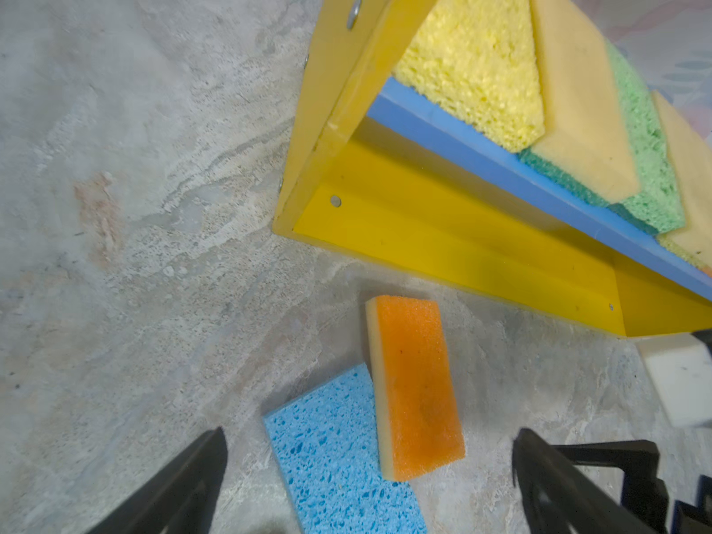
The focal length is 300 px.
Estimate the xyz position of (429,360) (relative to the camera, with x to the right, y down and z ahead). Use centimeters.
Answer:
(5.8, 7.0, 23.3)

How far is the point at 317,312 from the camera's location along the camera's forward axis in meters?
0.231

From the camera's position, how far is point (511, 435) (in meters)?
0.284

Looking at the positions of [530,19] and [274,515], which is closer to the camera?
[530,19]

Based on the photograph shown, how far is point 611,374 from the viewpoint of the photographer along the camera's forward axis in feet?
1.271

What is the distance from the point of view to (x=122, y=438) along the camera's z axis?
164 mm

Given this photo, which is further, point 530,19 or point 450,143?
point 530,19

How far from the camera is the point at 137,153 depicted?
20.6 centimetres

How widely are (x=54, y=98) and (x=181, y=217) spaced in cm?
9.5

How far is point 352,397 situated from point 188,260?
14.0 cm

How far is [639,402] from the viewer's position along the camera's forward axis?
1.320 ft

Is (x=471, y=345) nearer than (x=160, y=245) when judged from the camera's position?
No

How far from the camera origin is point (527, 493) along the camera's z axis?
8.2 centimetres

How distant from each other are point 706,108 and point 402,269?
25.64 inches

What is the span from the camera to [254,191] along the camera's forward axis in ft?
0.767

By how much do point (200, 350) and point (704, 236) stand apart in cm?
33.6

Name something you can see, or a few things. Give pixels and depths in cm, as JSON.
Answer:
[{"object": "blue sponge", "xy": [337, 457], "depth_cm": 19.4}]

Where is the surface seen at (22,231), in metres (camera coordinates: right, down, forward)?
(-0.180, -0.018, 0.171)
